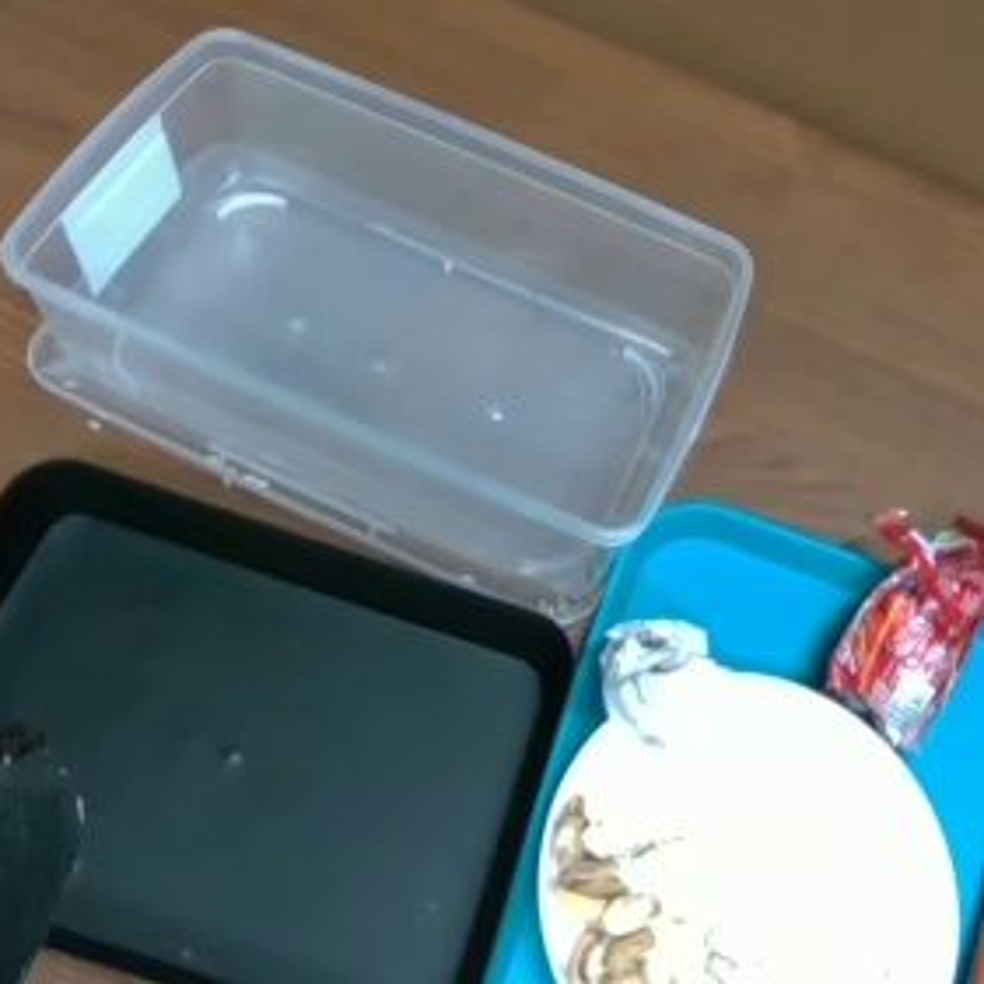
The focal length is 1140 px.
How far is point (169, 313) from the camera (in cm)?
60.9
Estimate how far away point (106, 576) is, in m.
0.53
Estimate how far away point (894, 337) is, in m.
0.70
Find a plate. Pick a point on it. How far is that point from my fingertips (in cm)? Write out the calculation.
Where the fingertips would meet: at (601, 789), depth ≈ 9.5 cm
Plate: at (775, 782), depth ≈ 52.6 cm
Forward = object depth - fingertip depth = 52.6 - 9.5 = 43.1 cm
Right of the fingertips ≈ 7.6 cm
Down from the fingertips ≈ 15.0 cm
Total distance = √(forward² + right² + down²) = √(43.1² + 7.6² + 15.0²) = 46.3 cm
